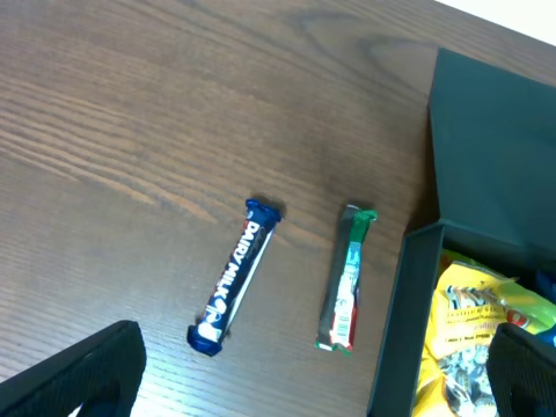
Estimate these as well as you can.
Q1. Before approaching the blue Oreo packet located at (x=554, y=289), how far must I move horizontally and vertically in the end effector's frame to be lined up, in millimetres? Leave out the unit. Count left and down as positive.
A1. [-238, 161]

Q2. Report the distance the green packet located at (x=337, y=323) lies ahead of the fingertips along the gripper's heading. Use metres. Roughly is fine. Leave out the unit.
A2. 0.19

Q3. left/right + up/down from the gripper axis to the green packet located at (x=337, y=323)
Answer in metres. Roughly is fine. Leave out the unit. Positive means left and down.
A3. [-0.02, 0.17]

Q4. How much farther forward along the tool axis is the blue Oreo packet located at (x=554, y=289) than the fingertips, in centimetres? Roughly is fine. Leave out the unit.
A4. 23

